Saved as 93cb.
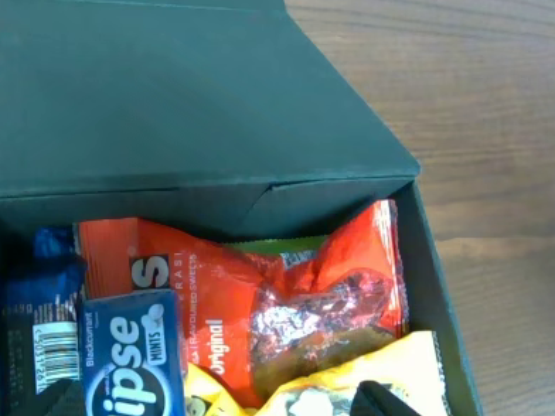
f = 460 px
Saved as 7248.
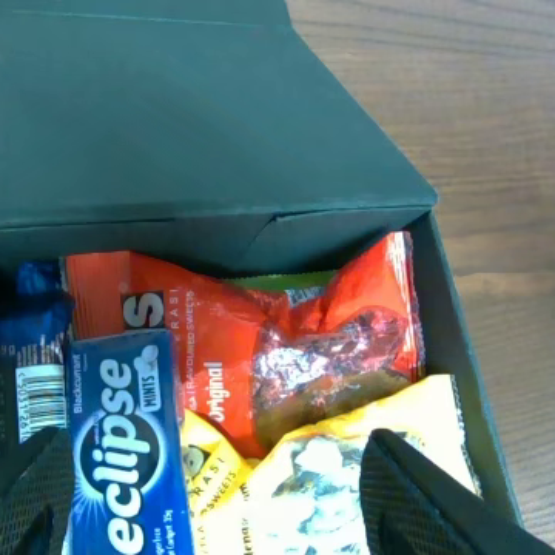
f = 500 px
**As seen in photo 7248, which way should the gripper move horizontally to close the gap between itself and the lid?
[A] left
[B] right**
A

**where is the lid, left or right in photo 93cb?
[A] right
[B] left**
B

